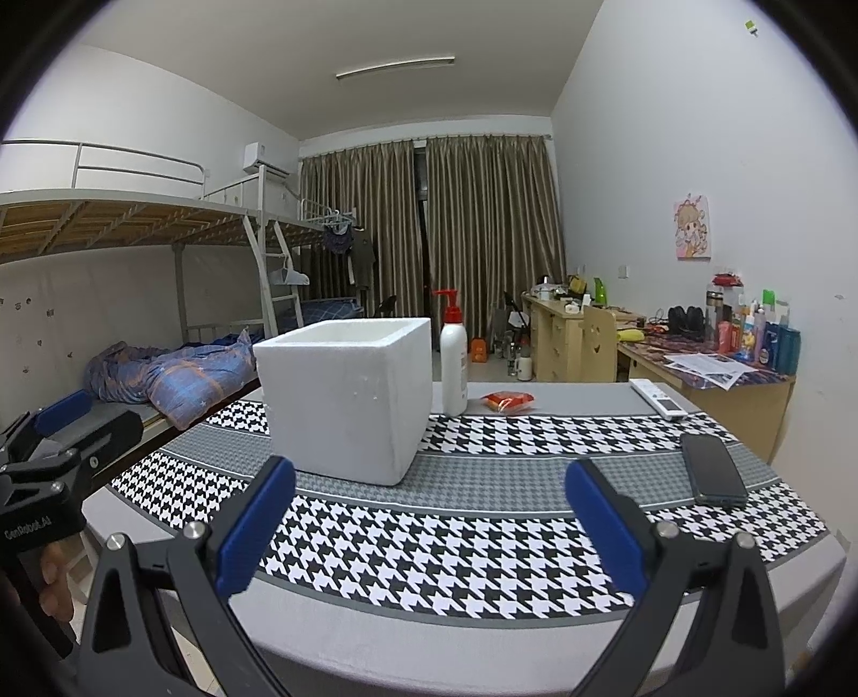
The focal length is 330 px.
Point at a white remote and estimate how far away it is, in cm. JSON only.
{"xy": [657, 406], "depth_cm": 46.3}
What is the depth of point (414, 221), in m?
3.76
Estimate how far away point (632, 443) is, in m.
0.39
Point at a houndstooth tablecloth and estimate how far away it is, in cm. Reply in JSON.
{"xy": [483, 542], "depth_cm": 25.9}
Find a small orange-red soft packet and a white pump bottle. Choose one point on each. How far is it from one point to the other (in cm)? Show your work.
Small orange-red soft packet: pixel (507, 401), depth ~ 52.1 cm
White pump bottle: pixel (453, 370), depth ~ 50.4 cm
Offset in the image plane ~ 10.2 cm
Depth offset = 52.1 - 50.4 = 1.7 cm
Straight-line distance = sqrt(offset in the image plane**2 + depth offset**2) = sqrt(10.2**2 + 1.7**2) = 10.3 cm
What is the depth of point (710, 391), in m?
0.58
